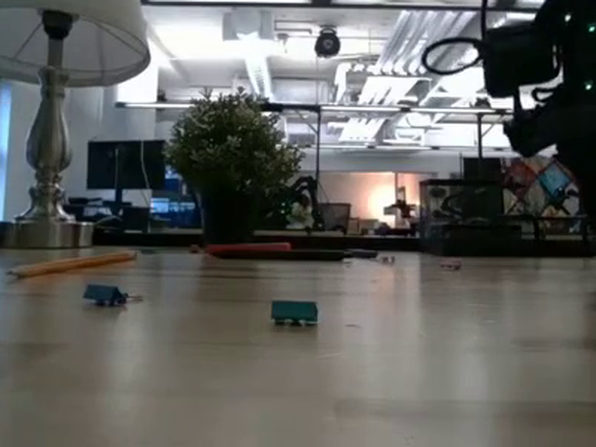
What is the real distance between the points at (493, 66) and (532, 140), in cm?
8.9
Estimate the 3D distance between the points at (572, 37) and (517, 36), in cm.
5.4
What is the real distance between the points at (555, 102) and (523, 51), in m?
0.06
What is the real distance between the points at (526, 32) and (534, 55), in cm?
3.9
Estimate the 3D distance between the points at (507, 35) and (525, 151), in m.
0.13
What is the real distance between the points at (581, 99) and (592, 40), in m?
0.06
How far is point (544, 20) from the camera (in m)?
0.49
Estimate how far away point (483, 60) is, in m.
0.52
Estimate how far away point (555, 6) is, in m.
0.48
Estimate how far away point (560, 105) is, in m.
0.48
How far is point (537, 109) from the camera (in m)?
0.49
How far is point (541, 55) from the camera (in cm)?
49.5
